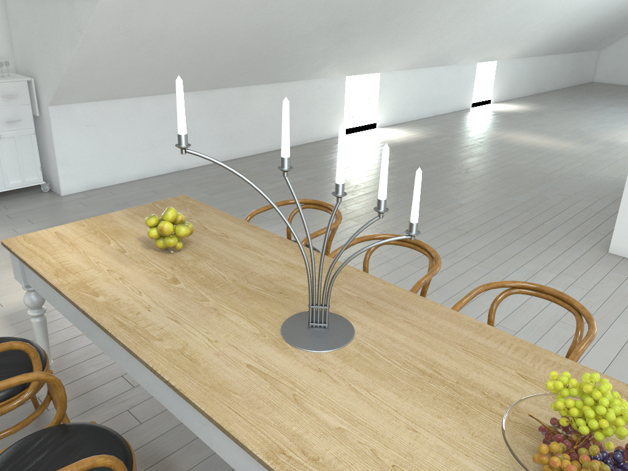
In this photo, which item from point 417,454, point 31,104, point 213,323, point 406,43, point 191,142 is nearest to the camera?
point 417,454

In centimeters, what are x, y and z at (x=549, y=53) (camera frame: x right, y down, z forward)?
(572, -402, 1322)

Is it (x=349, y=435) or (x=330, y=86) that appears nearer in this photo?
(x=349, y=435)

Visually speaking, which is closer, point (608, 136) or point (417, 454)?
point (417, 454)

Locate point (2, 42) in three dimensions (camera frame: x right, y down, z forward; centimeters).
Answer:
(-310, -177, 542)

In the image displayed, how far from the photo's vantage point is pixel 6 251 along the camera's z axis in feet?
14.1

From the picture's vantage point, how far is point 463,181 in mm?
6395

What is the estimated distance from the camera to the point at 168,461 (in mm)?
2382

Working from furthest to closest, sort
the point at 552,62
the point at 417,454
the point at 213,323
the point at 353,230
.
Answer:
the point at 552,62 > the point at 353,230 > the point at 213,323 > the point at 417,454

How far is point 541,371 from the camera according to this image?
1754 mm

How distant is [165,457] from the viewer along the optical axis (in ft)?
7.89

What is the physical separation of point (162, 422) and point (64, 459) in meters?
0.87

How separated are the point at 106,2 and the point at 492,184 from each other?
175 inches

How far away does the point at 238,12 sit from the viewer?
5.05m

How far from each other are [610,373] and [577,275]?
49.9 inches

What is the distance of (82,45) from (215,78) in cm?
194

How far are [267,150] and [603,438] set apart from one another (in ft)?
21.3

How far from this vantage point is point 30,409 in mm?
2659

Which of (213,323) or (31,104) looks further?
(31,104)

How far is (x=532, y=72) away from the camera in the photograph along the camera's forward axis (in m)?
13.0

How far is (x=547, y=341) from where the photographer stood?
3.33 metres

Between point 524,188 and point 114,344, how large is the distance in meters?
5.32

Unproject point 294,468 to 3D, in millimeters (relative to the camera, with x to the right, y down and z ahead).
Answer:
(-50, 622, 1358)
